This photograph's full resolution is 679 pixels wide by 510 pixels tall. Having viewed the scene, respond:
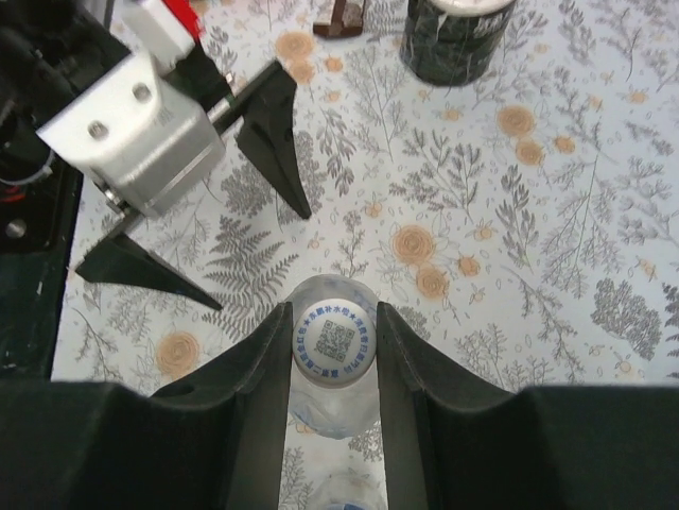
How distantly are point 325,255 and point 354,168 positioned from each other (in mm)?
99

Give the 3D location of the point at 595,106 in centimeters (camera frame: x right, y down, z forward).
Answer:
(27.6, -16.4, 44.4)

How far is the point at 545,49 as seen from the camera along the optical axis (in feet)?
1.55

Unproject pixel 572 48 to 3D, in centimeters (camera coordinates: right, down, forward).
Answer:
(26.6, -24.2, 47.2)

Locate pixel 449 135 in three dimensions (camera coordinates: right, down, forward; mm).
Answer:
(115, -131, 438)

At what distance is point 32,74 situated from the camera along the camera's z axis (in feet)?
0.61

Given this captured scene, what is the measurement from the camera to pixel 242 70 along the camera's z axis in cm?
47.8

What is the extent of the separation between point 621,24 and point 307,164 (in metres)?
0.41

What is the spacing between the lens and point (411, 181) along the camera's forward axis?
0.42 m

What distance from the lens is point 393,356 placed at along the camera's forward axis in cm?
9.7

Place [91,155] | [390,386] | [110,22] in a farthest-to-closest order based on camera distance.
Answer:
[110,22] → [91,155] → [390,386]

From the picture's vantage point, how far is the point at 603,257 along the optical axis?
388 millimetres

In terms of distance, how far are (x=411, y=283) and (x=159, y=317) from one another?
23.4 centimetres

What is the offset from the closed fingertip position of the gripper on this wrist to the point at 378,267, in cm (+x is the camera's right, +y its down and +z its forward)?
(3.7, -1.2, 24.3)

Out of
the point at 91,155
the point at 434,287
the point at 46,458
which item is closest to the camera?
the point at 46,458

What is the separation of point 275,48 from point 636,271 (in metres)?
0.45

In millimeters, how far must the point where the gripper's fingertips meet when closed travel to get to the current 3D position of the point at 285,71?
138

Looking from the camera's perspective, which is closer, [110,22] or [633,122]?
[633,122]

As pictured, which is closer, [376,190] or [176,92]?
[176,92]

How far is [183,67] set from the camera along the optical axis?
14.9 centimetres

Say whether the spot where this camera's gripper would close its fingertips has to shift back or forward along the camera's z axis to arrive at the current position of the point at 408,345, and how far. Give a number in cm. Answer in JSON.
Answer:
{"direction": "back", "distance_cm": 4.8}

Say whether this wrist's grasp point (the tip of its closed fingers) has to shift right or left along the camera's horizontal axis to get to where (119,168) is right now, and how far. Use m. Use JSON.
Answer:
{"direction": "left", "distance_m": 0.073}

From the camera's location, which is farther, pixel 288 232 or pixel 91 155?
pixel 288 232

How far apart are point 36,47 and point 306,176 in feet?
0.87

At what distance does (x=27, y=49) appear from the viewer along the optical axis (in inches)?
7.02

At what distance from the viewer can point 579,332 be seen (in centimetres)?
36.6

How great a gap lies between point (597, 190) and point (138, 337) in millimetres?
463
